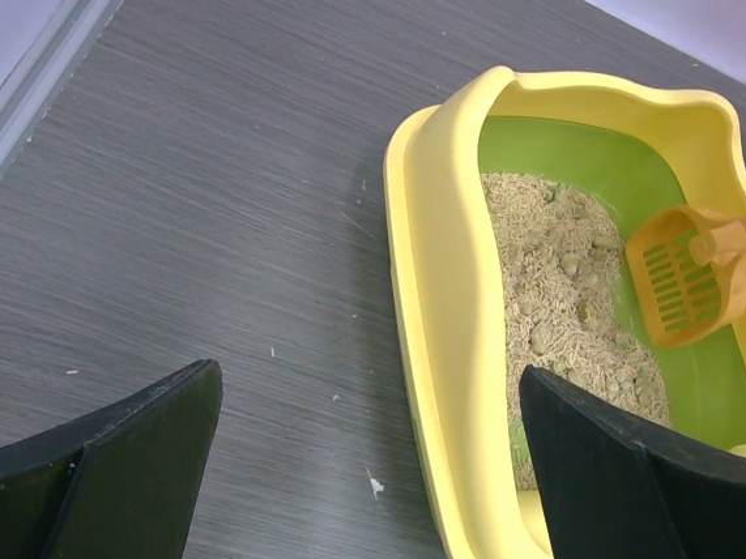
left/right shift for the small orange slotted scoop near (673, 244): 23.9 centimeters to the right.
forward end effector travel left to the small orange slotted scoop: 22.1 centimeters.
